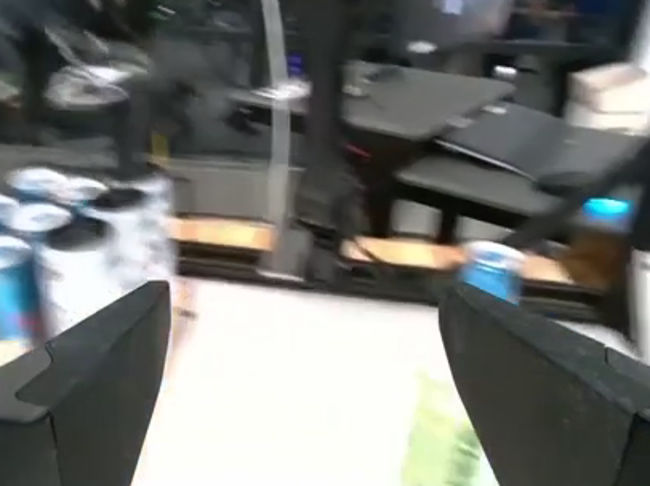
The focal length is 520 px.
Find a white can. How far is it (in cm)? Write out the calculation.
Location: (77, 256)
Opposite edges: (40, 280), (112, 268)
Size in the image = sqrt((112 - 40)^2 + (280 - 268)^2) = 73 px
Actual size ≈ 5.9 cm
Depth = focal length * actual size / size in the image = 520 * 5.9 / 73 = 42.0 cm
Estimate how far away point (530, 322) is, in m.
0.08
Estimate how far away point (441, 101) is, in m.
1.14
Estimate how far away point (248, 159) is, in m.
3.86
